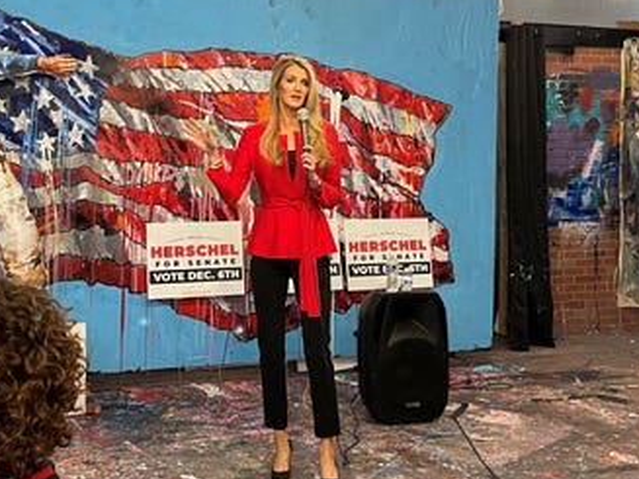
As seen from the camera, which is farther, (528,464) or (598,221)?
(598,221)

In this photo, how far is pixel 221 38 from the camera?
506cm

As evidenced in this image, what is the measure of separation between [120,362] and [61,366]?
157 inches

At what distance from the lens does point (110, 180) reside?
4.82 metres

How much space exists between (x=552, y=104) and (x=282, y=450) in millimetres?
4031

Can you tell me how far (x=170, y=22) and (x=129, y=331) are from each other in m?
1.82

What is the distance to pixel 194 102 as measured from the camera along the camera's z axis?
5007 millimetres

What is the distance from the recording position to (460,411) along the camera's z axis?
4.36m

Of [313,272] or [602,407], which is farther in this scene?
[602,407]

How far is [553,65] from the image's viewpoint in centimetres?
639

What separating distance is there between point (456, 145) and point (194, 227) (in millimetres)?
1912

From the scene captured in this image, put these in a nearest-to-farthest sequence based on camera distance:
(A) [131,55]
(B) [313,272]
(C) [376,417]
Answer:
(B) [313,272] < (C) [376,417] < (A) [131,55]

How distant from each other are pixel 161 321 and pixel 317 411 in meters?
1.91

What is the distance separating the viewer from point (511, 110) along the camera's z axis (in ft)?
19.9

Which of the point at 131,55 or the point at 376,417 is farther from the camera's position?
the point at 131,55

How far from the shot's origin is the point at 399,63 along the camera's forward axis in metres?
5.52

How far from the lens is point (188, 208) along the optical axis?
16.4 ft

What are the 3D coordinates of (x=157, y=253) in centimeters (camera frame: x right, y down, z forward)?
(-93, 8, 478)

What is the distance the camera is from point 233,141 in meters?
5.12

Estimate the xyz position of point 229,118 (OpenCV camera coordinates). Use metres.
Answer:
(-0.54, -0.73, 5.10)

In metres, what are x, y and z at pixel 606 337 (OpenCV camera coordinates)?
(2.15, 0.74, 6.53)

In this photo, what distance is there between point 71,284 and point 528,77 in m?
3.46

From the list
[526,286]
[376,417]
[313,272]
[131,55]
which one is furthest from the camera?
[526,286]
